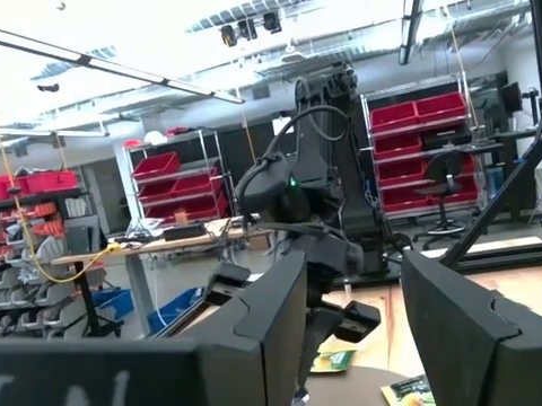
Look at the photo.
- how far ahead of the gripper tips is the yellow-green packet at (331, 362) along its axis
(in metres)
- 0.278 metres.
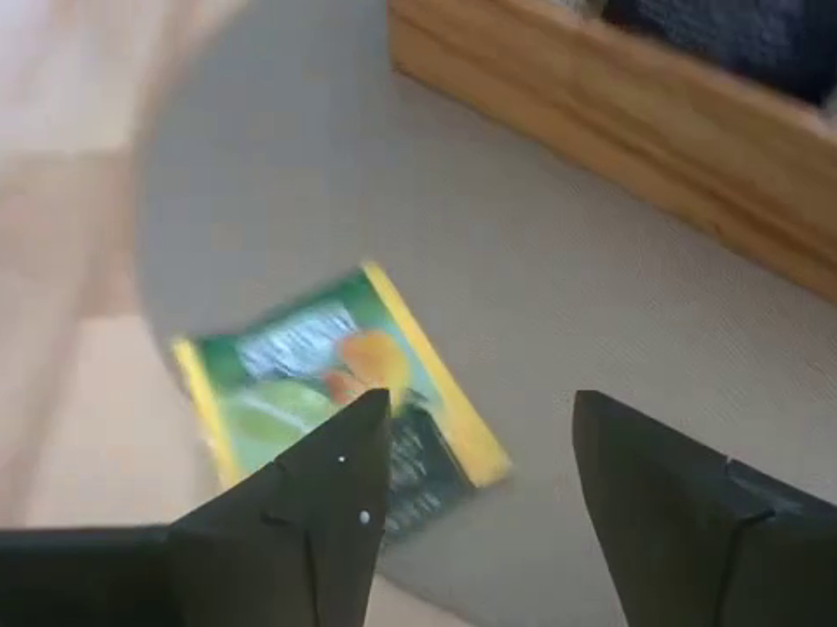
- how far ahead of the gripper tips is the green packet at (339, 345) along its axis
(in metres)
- 0.051 metres.
